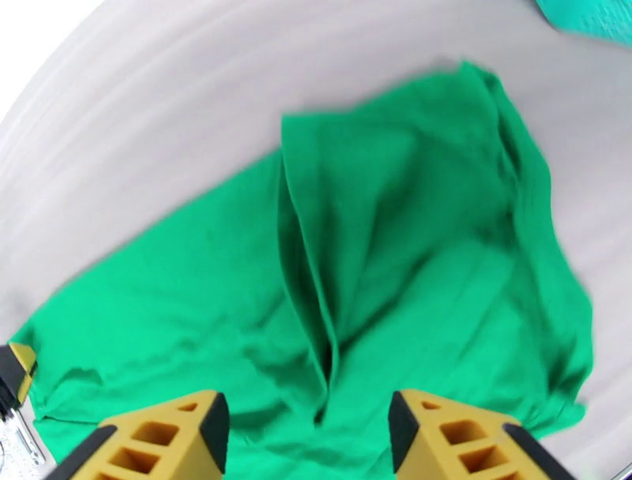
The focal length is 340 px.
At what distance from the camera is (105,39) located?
0.26 meters

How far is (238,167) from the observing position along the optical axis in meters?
0.21

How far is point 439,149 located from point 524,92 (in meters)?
0.08

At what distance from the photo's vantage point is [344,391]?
0.607ft

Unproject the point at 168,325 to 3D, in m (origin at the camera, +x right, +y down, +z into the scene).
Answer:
(-0.104, 0.058, 0.215)

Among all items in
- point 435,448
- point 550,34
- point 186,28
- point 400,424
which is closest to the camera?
point 435,448

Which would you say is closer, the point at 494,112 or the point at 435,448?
the point at 435,448

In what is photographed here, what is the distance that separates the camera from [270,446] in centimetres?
19.6

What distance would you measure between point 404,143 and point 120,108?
24.0 centimetres

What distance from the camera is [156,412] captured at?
2.76 inches

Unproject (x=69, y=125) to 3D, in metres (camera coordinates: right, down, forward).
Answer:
(-0.263, -0.126, 0.259)

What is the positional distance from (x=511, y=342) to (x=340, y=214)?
128 mm

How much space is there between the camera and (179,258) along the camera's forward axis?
213 millimetres

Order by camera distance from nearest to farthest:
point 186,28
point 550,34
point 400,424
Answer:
1. point 400,424
2. point 550,34
3. point 186,28

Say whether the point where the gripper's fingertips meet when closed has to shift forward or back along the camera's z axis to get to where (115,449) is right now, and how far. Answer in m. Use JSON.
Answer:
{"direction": "back", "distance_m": 0.039}

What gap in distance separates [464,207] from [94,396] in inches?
13.90

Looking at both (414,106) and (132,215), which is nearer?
(414,106)

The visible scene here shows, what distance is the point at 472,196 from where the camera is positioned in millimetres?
169

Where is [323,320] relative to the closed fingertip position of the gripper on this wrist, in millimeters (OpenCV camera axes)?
(3, -6, 95)

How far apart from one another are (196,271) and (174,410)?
0.477 ft

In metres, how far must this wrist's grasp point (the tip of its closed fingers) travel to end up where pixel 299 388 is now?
0.11

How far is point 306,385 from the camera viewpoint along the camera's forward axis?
18.9 centimetres

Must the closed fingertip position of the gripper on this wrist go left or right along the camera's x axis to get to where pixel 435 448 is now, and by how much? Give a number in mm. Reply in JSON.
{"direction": "right", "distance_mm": 24}

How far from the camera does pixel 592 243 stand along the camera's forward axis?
15.2 centimetres

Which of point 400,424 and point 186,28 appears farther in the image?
point 186,28

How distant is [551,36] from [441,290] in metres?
0.21

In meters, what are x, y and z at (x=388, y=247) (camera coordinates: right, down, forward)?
(0.041, 0.002, 0.182)
